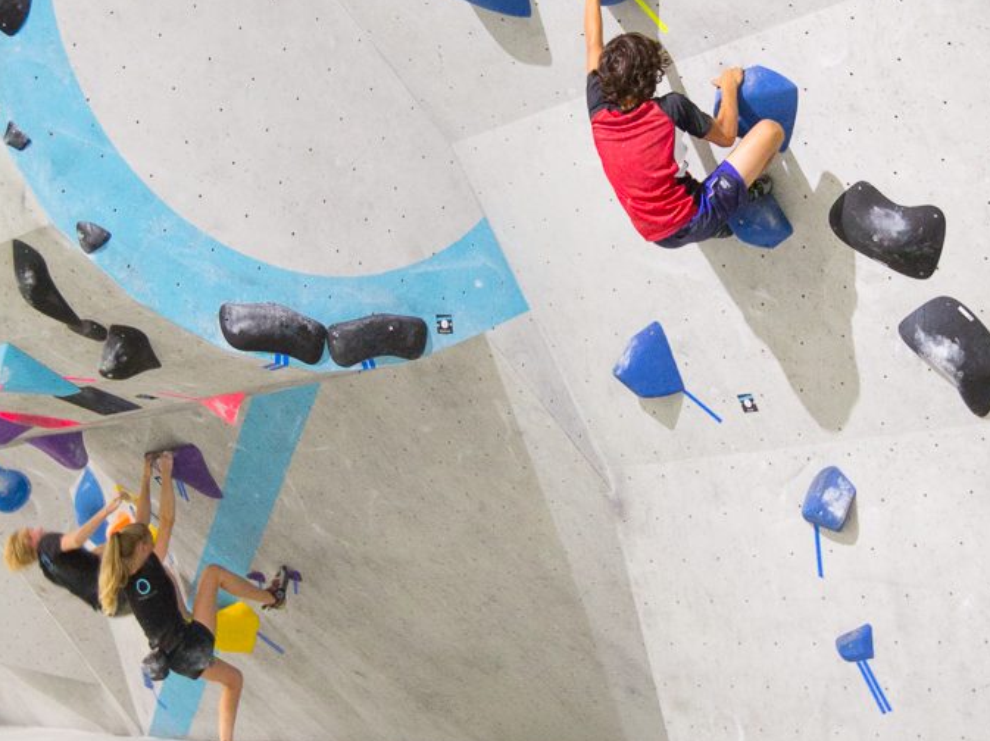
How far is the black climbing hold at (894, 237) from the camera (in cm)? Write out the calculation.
Opposite edges: (829, 209), (942, 250)
True size ≈ 25.0 cm
Apparent size = sqrt((942 - 829)^2 + (250 - 209)^2) = 120 px
Focal length ≈ 1640 px
Distance from the camera = focal length * true size / apparent size = 1640 * 25.0 / 120 = 341.7 cm
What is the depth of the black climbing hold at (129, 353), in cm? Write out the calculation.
Opposite edges: (100, 361), (160, 361)
True size ≈ 17.1 cm
Apparent size = 160 - 100 = 60 px
Distance from the camera = focal length * true size / apparent size = 1640 * 17.1 / 60 = 467.4 cm
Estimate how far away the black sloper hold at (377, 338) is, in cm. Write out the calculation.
Opposite edges: (327, 345), (429, 333)
True size ≈ 28.0 cm
Apparent size = sqrt((429 - 327)^2 + (345 - 333)^2) = 103 px
Distance from the camera = focal length * true size / apparent size = 1640 * 28.0 / 103 = 445.8 cm
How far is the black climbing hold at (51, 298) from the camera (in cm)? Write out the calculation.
Opposite edges: (13, 240), (102, 341)
True size ≈ 37.1 cm
Apparent size = sqrt((102 - 13)^2 + (341 - 240)^2) = 135 px
Distance from the camera = focal length * true size / apparent size = 1640 * 37.1 / 135 = 450.7 cm
